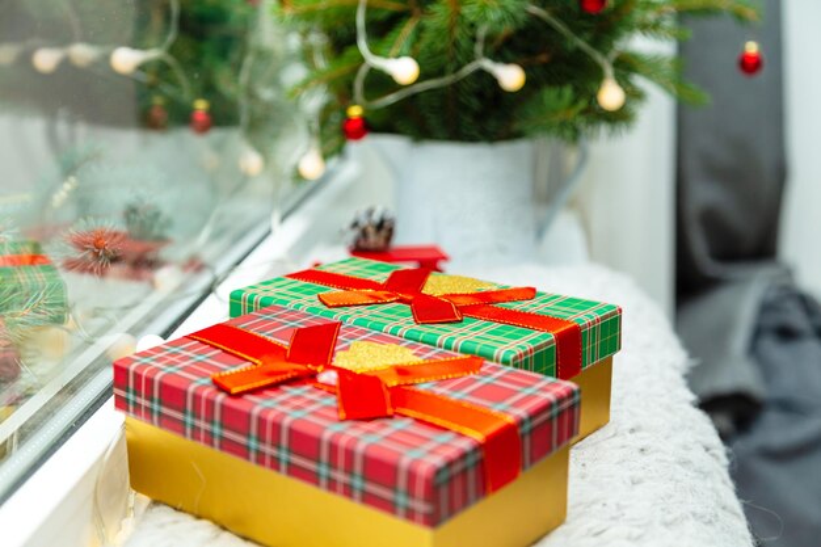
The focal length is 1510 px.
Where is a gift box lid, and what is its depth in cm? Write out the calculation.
Location: (335, 444)
Endpoints: (114, 388), (567, 444)
Apparent size = sqrt((567 - 114)^2 + (444 - 388)^2) = 456 px
True size: about 20.1 cm
Depth = focal length * true size / apparent size = 1510 * 20.1 / 456 = 66.6 cm
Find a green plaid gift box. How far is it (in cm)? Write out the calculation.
Location: (451, 332)
Endpoints: (236, 290), (619, 343)
Apparent size = sqrt((619 - 236)^2 + (343 - 290)^2) = 387 px
True size: about 19.7 cm
Depth = focal length * true size / apparent size = 1510 * 19.7 / 387 = 76.9 cm
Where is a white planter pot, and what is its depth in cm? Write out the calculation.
Location: (463, 193)
Endpoints: (361, 159), (542, 219)
Apparent size = sqrt((542 - 361)^2 + (219 - 159)^2) = 191 px
True size: about 13.6 cm
Depth = focal length * true size / apparent size = 1510 * 13.6 / 191 = 107.5 cm
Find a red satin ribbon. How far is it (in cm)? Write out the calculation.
Location: (370, 388)
Endpoints: (189, 336), (520, 441)
Apparent size = sqrt((520 - 189)^2 + (441 - 336)^2) = 347 px
True size: about 15.6 cm
Depth = focal length * true size / apparent size = 1510 * 15.6 / 347 = 67.9 cm
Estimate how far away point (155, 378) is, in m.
0.695
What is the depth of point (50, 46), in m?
0.819
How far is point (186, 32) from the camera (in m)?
1.052
